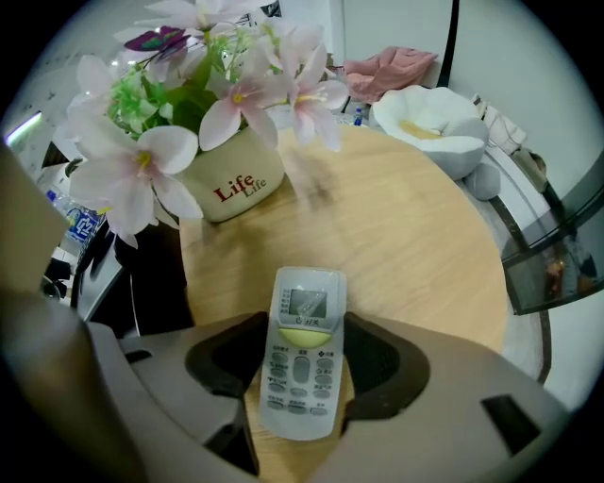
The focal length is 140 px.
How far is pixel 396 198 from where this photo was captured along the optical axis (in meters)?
0.155

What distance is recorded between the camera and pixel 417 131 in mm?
749

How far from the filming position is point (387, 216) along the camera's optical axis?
0.146m

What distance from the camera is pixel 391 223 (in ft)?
0.467

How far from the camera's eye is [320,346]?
83 millimetres

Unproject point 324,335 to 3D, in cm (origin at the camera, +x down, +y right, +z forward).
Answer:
(6.2, 1.4, 8.5)

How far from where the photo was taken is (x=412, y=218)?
0.465 ft

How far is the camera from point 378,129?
79.5 centimetres

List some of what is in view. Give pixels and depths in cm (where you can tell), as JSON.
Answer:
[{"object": "flower pot", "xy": [231, 193]}, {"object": "white remote control", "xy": [304, 307], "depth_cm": 9.4}]

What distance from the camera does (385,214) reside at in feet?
0.484
